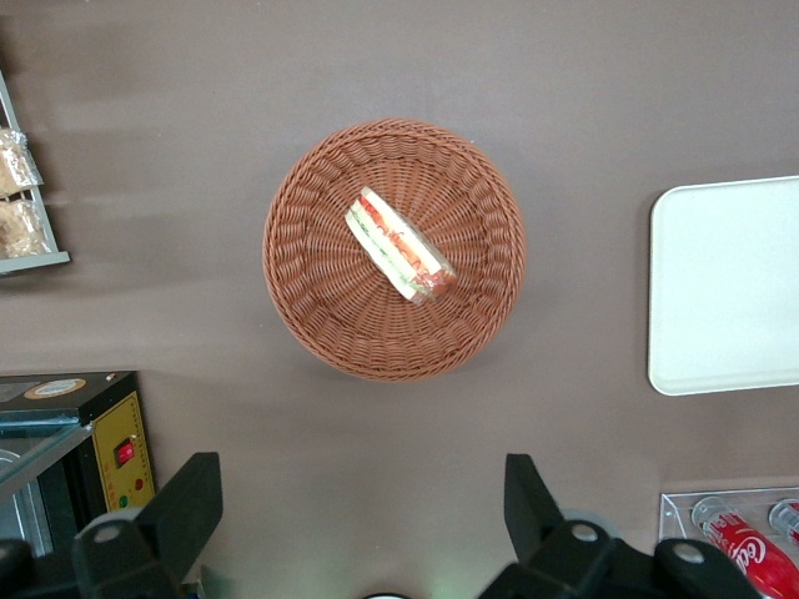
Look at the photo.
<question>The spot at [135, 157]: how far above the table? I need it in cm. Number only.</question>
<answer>0.0</answer>
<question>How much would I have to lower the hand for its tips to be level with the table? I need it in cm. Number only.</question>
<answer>44.8</answer>
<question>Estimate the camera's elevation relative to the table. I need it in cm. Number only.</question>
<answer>59.6</answer>
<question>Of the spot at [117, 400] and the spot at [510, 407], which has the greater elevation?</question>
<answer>spot at [117, 400]</answer>
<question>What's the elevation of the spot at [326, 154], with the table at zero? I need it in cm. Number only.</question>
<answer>5.7</answer>
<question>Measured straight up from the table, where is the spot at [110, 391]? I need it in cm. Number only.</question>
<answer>6.1</answer>
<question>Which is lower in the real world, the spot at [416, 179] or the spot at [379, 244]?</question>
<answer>spot at [416, 179]</answer>
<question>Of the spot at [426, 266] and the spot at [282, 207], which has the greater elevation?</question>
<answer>spot at [426, 266]</answer>
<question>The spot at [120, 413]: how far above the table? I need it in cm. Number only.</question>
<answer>5.0</answer>
